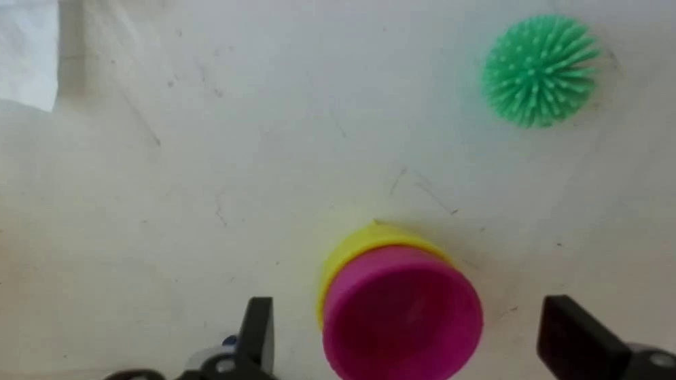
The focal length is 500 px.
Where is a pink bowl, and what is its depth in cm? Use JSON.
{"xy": [405, 323], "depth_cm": 21.1}
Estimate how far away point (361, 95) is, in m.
0.195
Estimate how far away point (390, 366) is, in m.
0.200
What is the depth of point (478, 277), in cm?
23.6
